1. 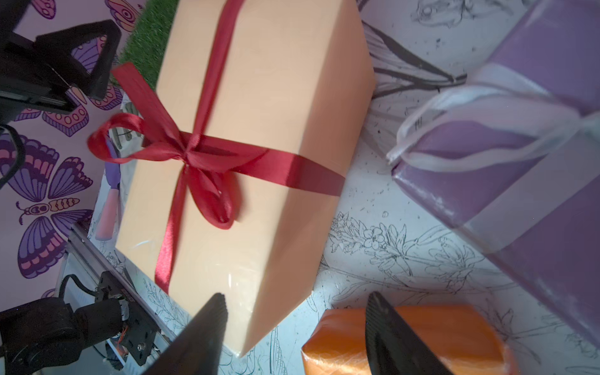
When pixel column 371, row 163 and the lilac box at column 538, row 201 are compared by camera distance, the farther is pixel column 371, row 163.
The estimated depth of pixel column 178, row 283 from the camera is 6.6 inches.
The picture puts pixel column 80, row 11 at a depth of 18.0 inches.
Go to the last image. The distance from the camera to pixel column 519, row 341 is 7.1 inches.
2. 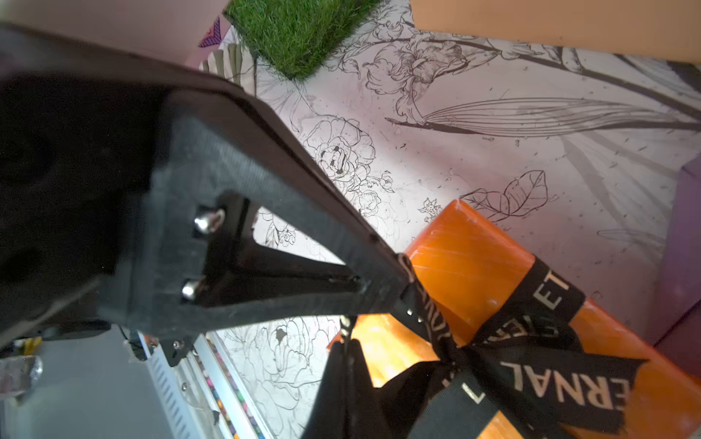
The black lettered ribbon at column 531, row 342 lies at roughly 4.6 inches from the camera.
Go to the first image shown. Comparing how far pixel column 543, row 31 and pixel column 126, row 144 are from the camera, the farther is pixel column 126, row 144.
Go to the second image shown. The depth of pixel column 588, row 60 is 8.1 inches.
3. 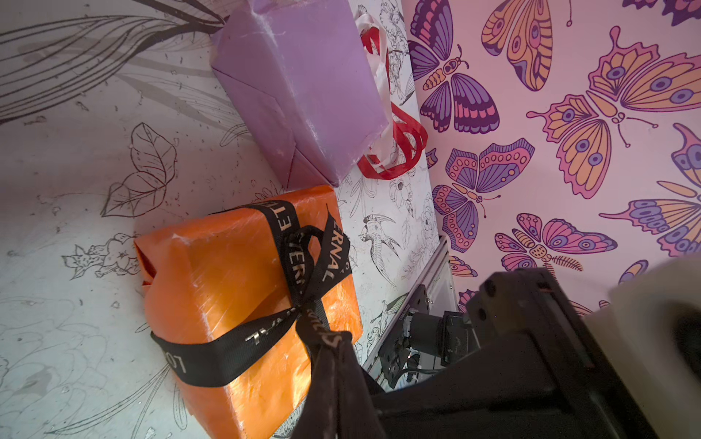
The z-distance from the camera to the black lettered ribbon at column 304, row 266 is 6.8 inches.
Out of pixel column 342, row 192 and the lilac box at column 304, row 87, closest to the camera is the lilac box at column 304, row 87.
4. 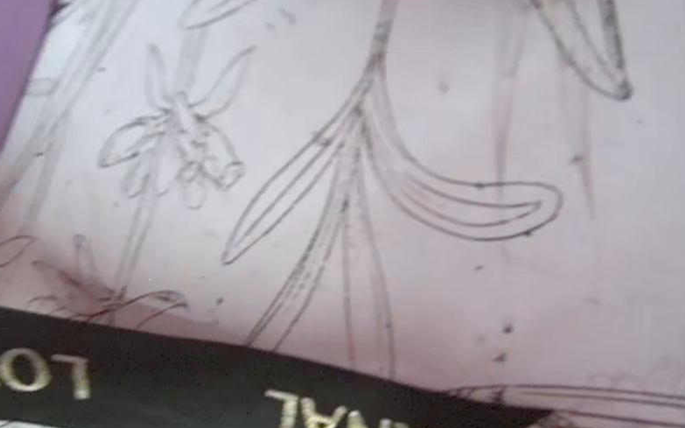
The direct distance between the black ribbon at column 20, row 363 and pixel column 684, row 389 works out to 5.2 inches.
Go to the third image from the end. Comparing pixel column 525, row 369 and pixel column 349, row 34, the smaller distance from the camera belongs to pixel column 525, row 369.
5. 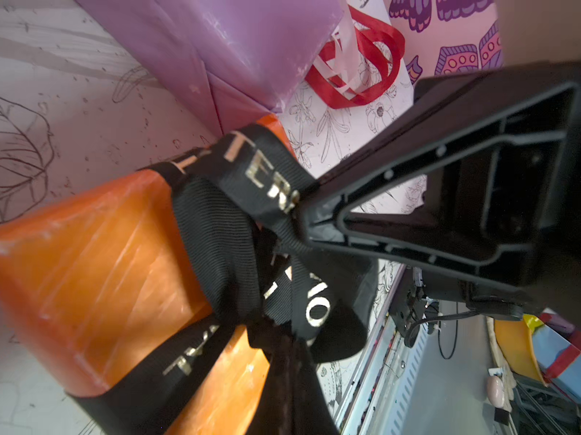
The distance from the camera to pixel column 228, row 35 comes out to 5.1 inches.
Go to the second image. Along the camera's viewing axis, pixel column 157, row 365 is 14.2 inches out.
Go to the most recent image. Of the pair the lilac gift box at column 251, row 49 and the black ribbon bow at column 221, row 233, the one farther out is the lilac gift box.
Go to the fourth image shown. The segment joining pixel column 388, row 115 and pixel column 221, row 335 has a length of 2.3 inches.
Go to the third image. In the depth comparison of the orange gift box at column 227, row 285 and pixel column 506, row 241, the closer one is the orange gift box at column 227, row 285.
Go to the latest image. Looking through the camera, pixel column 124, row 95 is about 6.4 inches away.
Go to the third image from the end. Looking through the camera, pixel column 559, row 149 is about 19.4 inches away.
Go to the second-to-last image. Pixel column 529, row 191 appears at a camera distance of 4.5 inches.
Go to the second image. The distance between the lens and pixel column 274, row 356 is 11.1 inches.
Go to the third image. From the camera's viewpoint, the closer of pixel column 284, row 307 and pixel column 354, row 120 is pixel column 284, row 307.
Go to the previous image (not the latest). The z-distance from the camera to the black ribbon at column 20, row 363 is 4.9 inches.
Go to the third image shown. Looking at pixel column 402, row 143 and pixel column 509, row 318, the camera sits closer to pixel column 509, row 318.
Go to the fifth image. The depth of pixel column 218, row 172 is 2.7 inches.
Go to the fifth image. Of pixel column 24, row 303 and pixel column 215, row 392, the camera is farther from pixel column 215, row 392.
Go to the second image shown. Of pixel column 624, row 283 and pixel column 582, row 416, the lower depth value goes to pixel column 582, row 416.
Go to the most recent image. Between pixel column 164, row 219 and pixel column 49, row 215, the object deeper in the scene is pixel column 164, row 219.
